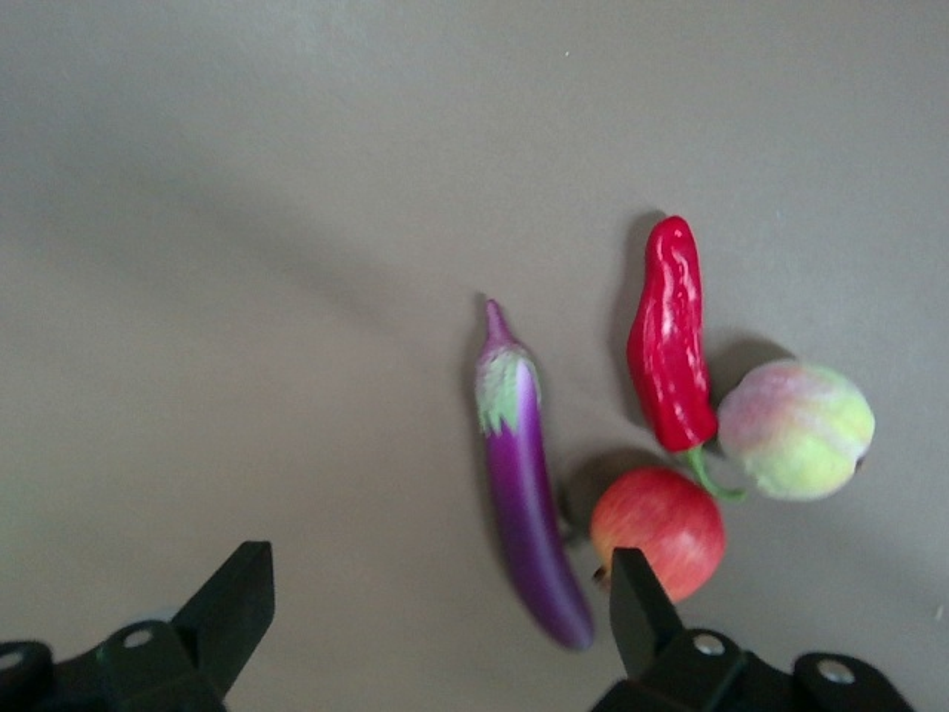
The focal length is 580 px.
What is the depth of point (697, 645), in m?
0.10
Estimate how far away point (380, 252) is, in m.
0.34
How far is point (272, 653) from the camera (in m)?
0.43
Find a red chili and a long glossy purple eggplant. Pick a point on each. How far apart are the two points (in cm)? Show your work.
Red chili: pixel (663, 347), depth ≈ 32.3 cm
Long glossy purple eggplant: pixel (506, 384), depth ≈ 33.0 cm
Difference in the image plane ≈ 9.0 cm
Depth difference = 33.0 − 32.3 = 0.7 cm
Total distance = √(difference in the image plane² + depth difference²) = √(9.0² + 0.7²) = 9.0 cm
